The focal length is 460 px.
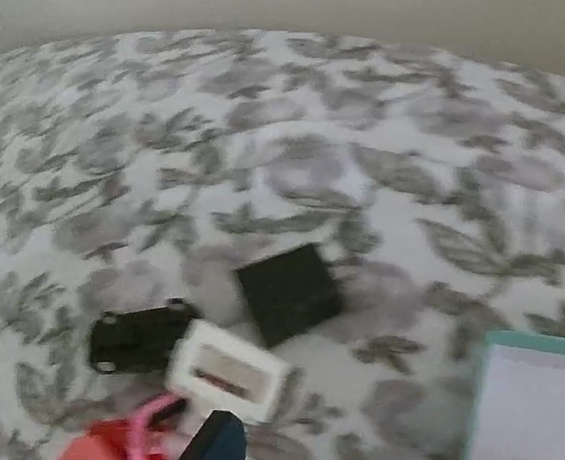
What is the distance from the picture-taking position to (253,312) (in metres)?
0.234

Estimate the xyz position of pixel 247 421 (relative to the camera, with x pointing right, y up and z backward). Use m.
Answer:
(-0.020, -0.090, -0.208)

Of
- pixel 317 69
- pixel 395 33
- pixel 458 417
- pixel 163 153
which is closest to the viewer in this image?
pixel 458 417

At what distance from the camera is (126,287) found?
11.66 inches

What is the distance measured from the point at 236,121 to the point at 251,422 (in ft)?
0.811

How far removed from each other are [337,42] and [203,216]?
0.239 metres

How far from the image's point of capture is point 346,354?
0.239 meters

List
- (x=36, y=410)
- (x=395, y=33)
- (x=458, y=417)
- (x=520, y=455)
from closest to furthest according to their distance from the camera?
(x=520, y=455)
(x=458, y=417)
(x=36, y=410)
(x=395, y=33)

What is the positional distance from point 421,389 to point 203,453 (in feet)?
0.524

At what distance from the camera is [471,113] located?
34.1 cm

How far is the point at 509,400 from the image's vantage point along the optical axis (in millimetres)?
201

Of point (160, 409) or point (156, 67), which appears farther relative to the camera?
point (156, 67)

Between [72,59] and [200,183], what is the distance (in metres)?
0.388

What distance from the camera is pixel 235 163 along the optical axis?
1.136ft

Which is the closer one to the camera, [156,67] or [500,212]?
[500,212]

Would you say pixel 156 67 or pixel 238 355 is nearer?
pixel 238 355

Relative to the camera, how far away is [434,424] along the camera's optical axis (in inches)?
8.09

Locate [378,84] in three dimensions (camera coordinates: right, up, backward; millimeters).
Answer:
(78, 129, -383)

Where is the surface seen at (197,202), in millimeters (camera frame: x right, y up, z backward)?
(-61, 20, -320)

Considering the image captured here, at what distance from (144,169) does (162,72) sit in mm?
154

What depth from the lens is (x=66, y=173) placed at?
39.2 cm

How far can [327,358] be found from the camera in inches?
9.43

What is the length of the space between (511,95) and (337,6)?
0.215m
